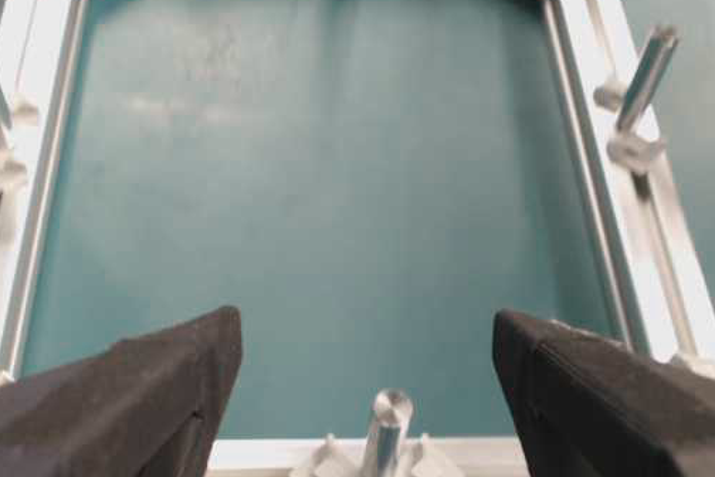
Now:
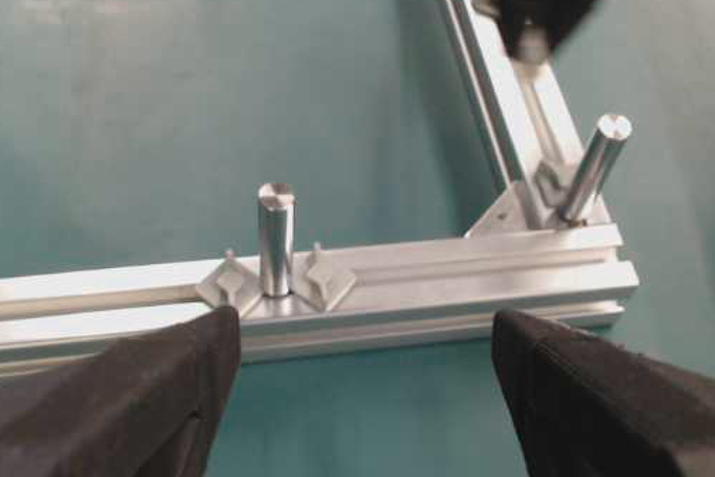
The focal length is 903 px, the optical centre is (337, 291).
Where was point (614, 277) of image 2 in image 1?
out of view
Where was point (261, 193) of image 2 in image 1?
[376, 403]
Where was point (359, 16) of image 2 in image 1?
[481, 144]
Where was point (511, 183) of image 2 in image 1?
hidden
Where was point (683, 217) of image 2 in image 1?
out of view
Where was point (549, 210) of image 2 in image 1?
hidden
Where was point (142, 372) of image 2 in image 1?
on the gripper
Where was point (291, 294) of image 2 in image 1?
out of view
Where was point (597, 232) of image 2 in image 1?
out of view
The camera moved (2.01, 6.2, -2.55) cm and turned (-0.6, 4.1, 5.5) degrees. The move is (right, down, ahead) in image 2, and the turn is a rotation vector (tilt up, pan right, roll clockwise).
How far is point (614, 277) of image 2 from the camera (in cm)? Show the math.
Match in image 1: out of view, so can't triangulate
Depth by eye ≈ 35.3 cm
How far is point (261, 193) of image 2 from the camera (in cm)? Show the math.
Match in image 1: (376, 403)
Lens distortion: small
With the camera's turn undone = (376, 403) rotated by (0.6, -4.1, -5.5) degrees = (322, 392)
Shift in y = 392 - 193 = 199 px
Pixels from centre = 392 - 291 = 101 px
Depth = (focal length × move down - pixels from centre × move ahead) / shift = (903 × 6.2 - 101 × (-2.55)) / 199 = (5598.6 - (-257.55)) / 199 = 5856.15 / 199 = 29.4 cm
